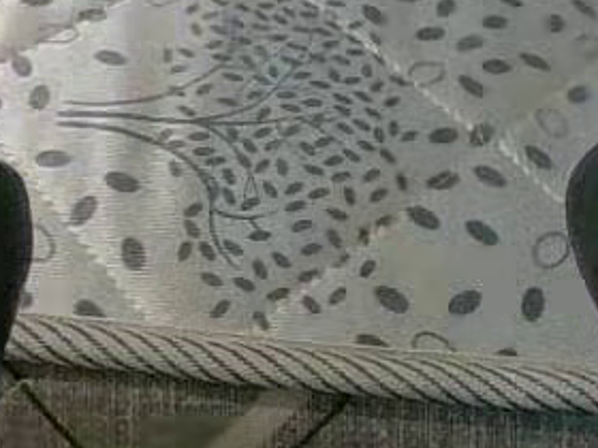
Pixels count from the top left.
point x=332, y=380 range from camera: 7.8 inches
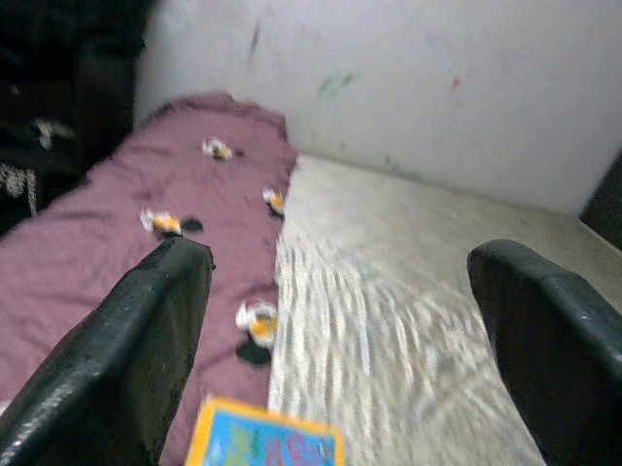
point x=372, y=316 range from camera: 29.7 inches
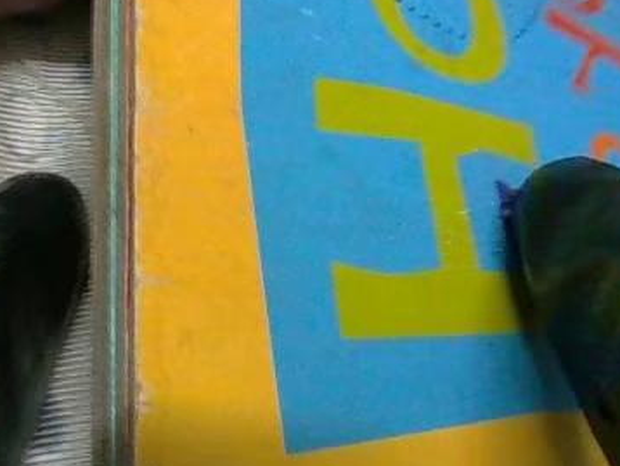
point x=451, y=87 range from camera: 4.5 inches
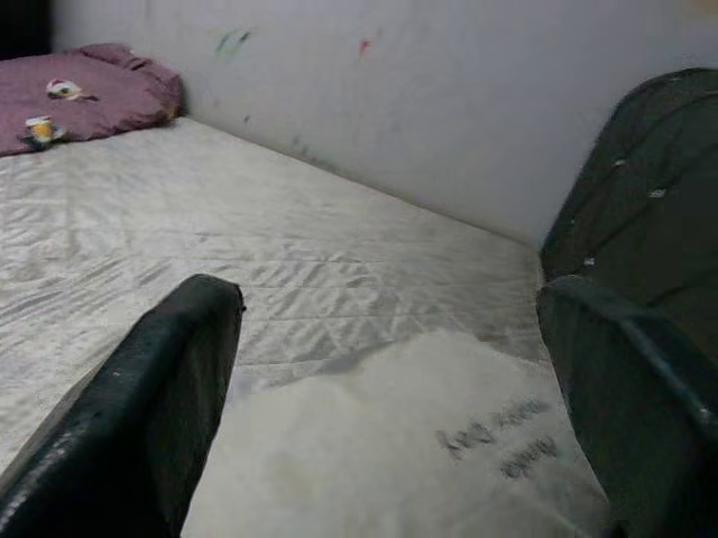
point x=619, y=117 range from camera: 43.4 inches
